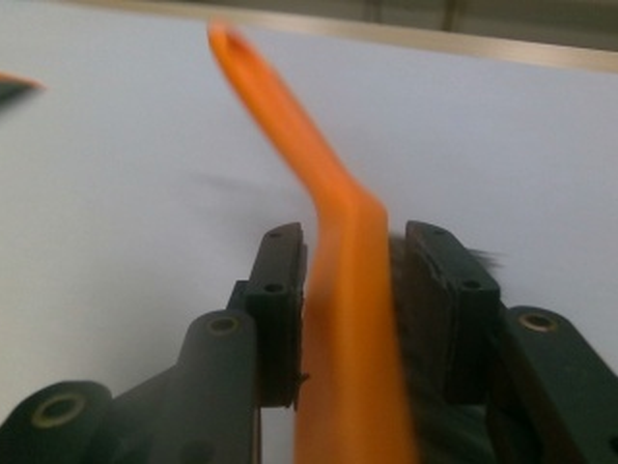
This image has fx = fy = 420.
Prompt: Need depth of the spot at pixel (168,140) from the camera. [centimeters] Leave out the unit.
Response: 24.8

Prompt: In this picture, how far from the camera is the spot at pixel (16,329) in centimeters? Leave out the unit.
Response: 16.0

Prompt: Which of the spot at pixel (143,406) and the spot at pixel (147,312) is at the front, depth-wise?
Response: spot at pixel (143,406)

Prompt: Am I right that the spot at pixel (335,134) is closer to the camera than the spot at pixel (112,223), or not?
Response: No.

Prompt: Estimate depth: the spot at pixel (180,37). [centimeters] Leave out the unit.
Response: 36.1

